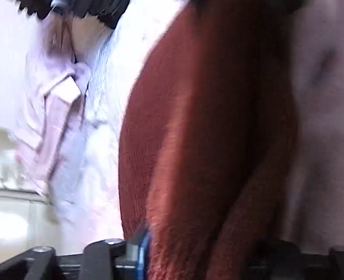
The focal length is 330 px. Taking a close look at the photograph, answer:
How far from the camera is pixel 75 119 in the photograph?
1098mm

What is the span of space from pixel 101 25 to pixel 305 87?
91.9cm

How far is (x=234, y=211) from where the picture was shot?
0.105 m

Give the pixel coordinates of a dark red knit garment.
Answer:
(205,131)

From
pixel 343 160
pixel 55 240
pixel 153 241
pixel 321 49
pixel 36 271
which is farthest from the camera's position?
pixel 55 240

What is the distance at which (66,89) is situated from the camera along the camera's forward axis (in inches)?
39.30

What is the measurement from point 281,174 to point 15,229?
2.536 m

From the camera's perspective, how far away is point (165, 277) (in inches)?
3.75

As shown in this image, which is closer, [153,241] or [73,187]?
[153,241]

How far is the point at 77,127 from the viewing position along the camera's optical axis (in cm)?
111.6

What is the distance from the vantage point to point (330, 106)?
0.462ft

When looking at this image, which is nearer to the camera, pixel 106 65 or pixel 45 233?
pixel 106 65

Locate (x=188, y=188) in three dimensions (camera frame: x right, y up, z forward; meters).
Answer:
(0.005, -0.015, 0.105)

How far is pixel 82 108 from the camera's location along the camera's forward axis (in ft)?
3.433

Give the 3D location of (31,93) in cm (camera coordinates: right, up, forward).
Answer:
(-50.6, 16.9, 109.2)

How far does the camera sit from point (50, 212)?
222.6 centimetres

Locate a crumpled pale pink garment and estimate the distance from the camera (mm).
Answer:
(56, 105), 1039 mm

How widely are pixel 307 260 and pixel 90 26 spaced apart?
1.051 metres

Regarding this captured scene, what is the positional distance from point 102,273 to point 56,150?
4.068 feet
